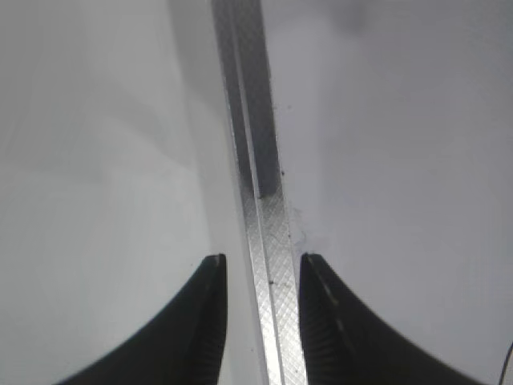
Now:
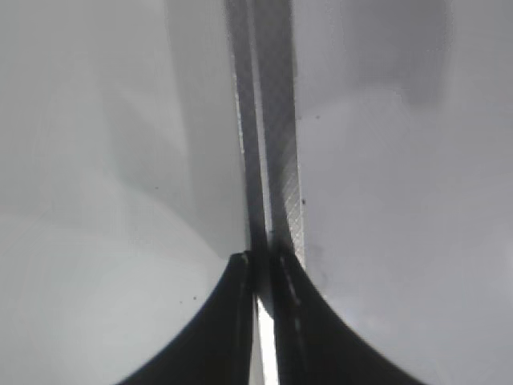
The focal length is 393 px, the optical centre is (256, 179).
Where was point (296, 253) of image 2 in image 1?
[280, 225]
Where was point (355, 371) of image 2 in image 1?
on the gripper
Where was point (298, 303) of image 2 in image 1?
on the gripper
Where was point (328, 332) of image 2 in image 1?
on the gripper
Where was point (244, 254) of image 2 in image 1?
on the gripper
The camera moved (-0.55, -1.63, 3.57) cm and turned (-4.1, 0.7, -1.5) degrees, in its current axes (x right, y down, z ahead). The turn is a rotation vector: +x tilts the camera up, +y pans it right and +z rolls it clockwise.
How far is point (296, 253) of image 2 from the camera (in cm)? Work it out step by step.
Same point in image 1: (280, 225)
Lens distortion: small
Corrected for the turn = (280, 225) rotated by (4.1, -0.7, 1.5) degrees = (274, 197)
Parallax in y = 197 - 253 = -56 px
Pixels from centre = 197 - 179 = 18 px
Depth = (focal length * move down - pixels from centre * move ahead) / parallax = (393 * (-1.63) - 18 * 3.57) / (-56) = (-640.59 - 64.26) / (-56) = -704.85 / (-56) = 12.6 cm
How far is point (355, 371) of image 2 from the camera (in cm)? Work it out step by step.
Same point in image 1: it moves with the camera, so can't triangulate
Estimated depth: about 6.4 cm
